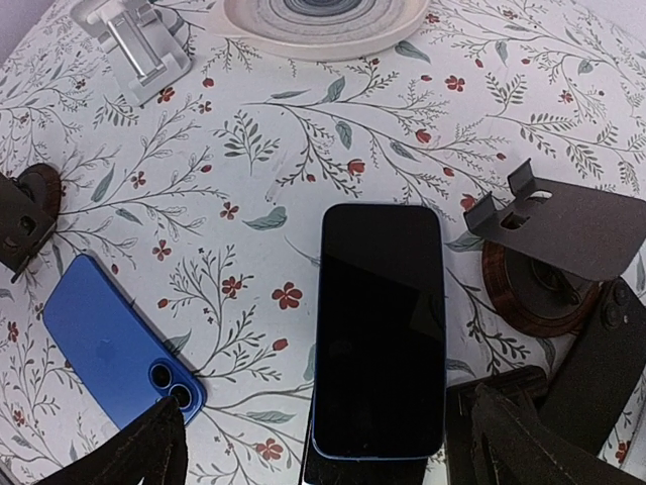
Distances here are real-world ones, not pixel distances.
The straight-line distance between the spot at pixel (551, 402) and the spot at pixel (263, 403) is 17.3 centimetres.
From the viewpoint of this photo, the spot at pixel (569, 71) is 23.6 centimetres away.
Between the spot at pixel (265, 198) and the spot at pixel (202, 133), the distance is 7.7 centimetres.
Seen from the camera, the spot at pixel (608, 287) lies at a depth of 17.8 centimetres.
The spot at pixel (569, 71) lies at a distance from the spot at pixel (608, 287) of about 20.0 centimetres.
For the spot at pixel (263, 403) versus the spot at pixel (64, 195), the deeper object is the spot at pixel (64, 195).
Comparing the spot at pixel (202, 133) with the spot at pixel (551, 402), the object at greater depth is the spot at pixel (202, 133).
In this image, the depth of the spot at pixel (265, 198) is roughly 22.0 centimetres.
